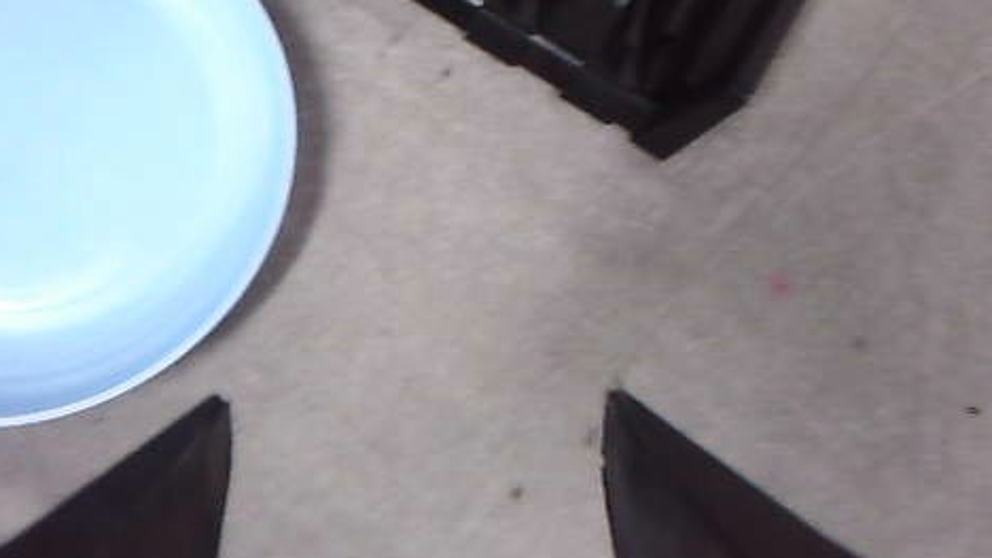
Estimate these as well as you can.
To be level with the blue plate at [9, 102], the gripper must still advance 9 inches.
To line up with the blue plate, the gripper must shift left.
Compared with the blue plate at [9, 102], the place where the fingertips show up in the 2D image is lower.
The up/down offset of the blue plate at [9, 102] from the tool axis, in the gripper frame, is 1 inch down.
